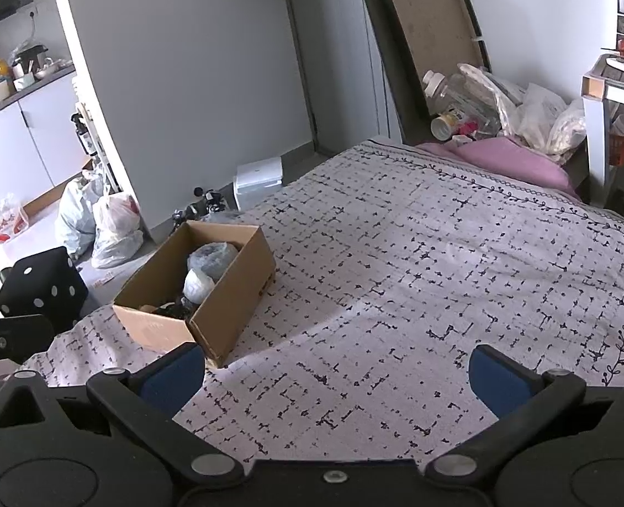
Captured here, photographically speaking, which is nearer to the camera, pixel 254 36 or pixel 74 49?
pixel 74 49

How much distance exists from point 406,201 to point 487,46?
72.3 cm

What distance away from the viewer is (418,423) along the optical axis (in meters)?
0.40

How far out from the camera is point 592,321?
1.428 feet

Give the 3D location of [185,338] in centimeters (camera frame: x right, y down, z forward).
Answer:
(-15.8, 10.6, 49.3)

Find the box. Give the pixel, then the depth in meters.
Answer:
[230, 309], 0.538 meters

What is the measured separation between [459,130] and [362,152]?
0.907 ft

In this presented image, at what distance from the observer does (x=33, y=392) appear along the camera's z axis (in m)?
0.07

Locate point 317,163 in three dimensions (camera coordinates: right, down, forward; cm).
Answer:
(2.6, -43.0, 193.9)

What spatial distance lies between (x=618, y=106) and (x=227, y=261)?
32.25 inches

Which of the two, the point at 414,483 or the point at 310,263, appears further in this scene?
the point at 310,263

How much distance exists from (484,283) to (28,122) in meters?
2.63

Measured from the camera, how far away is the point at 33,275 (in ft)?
4.06

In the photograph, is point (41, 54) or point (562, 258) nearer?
point (562, 258)

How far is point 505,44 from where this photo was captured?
1.00m

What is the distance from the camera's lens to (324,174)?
86.0cm

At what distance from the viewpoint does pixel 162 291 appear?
0.62 m

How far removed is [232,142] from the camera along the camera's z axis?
67.97 inches
